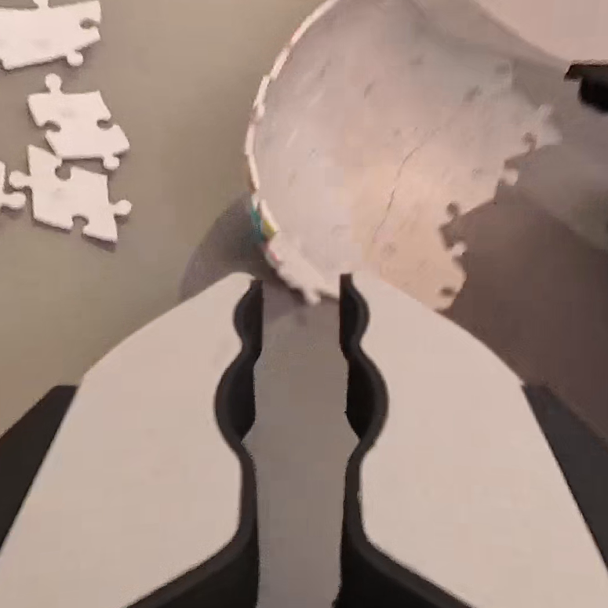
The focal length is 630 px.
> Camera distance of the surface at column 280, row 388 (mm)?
226
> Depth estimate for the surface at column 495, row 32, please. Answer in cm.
20.0
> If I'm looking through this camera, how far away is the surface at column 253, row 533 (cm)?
7.3
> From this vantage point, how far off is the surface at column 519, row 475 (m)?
0.078
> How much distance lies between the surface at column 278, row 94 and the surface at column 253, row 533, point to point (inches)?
6.6
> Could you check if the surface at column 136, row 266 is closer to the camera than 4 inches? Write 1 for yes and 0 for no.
0
